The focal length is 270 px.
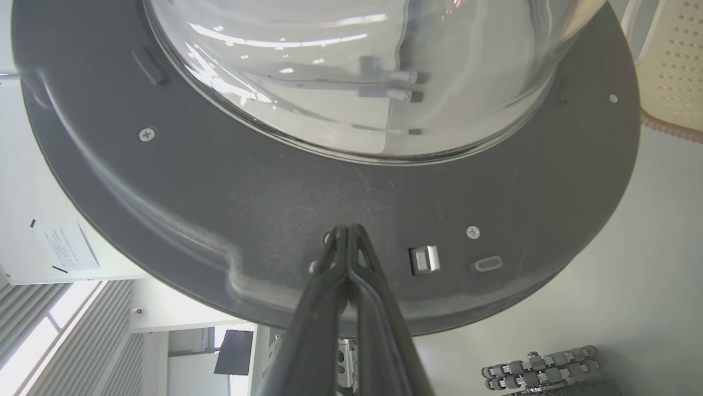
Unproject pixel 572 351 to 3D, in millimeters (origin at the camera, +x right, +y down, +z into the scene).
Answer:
(395, 275, 468)

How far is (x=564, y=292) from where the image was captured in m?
0.520

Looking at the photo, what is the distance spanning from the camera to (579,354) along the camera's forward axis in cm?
45.8

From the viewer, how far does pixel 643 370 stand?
38.1cm

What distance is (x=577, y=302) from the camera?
49.3cm

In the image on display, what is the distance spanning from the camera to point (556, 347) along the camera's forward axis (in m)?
0.526

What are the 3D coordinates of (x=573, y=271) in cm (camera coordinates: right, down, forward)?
(42.4, 14.1, 50.7)

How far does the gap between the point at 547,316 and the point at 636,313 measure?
16.8 centimetres

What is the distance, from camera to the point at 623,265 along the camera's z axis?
1.393ft

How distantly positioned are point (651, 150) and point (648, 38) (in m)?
0.193

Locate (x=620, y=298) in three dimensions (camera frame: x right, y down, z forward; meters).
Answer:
(0.440, 0.164, 0.423)

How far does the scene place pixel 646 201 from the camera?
39.8cm

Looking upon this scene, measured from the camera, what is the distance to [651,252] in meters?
0.388

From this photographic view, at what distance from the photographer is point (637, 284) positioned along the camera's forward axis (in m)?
0.403
